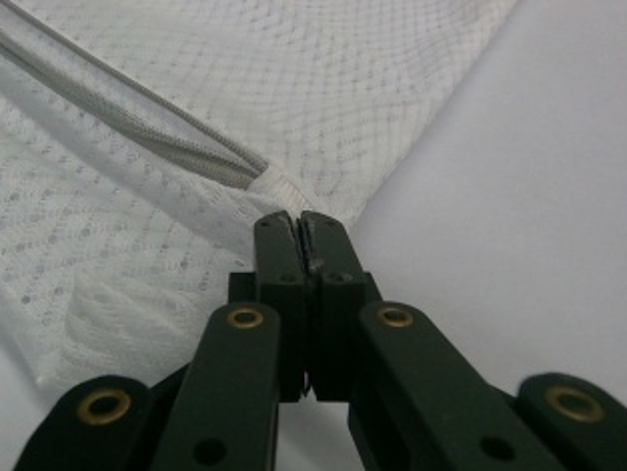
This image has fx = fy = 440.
### Tell me the distance between the camera and the spot at (219,225). No need to be exact.
roughly 126 mm

### is the spot at (239,209) further away than 65 mm from cam
Reply YES or NO.
YES

### Please report the distance between the lens and the zipper at (105,107). No need to be exact.
roughly 155 mm

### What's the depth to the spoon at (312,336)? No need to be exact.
no spoon visible

